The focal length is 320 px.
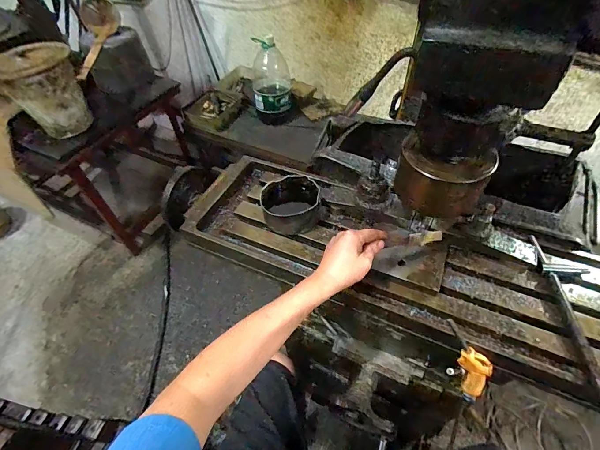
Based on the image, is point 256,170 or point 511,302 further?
point 256,170

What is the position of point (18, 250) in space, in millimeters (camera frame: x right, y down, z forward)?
(-1483, 134, 1695)

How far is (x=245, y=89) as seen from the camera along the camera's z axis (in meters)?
1.690

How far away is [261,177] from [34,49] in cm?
100.4

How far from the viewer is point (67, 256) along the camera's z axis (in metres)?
1.672

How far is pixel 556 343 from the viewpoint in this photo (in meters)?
0.459

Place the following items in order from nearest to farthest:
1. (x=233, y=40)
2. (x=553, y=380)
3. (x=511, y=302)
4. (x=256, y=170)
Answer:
(x=553, y=380), (x=511, y=302), (x=256, y=170), (x=233, y=40)

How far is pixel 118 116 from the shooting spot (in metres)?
1.390

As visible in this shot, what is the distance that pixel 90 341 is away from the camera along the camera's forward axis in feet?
4.573

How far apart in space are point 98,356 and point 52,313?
1.209 ft

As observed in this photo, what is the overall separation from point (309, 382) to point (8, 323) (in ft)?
4.763

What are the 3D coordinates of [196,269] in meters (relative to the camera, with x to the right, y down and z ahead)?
(-0.506, 0.218, 1.569)

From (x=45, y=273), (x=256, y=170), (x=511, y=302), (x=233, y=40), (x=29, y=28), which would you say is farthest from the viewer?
(x=233, y=40)

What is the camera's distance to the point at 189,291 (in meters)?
1.521

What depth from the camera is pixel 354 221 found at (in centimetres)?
62.4

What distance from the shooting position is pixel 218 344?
37.4cm

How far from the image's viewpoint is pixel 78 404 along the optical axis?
1.229 m

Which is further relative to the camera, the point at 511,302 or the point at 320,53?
the point at 320,53

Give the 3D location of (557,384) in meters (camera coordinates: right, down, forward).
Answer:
(0.345, 0.213, 0.431)

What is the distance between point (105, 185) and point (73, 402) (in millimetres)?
1213

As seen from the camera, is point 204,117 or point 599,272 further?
point 204,117

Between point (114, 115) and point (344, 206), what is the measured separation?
1.236m

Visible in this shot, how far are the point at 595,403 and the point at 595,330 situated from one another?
109mm
